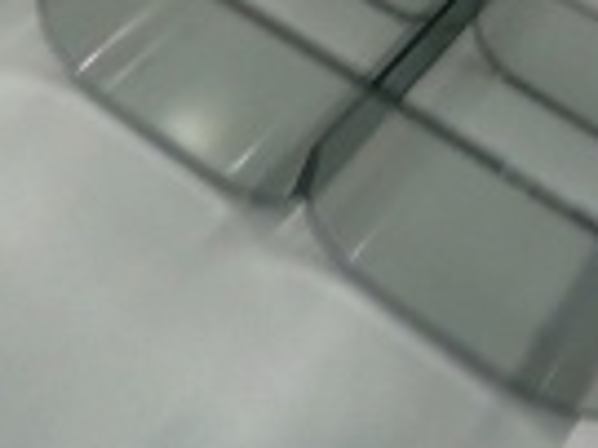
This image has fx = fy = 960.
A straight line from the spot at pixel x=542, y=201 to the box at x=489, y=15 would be 8.7 cm long.
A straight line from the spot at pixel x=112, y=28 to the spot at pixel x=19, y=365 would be 5.8 cm long.
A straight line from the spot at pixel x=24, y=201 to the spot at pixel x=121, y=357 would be 3.4 cm long.
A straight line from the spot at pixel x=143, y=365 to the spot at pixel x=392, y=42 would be 8.9 cm long.
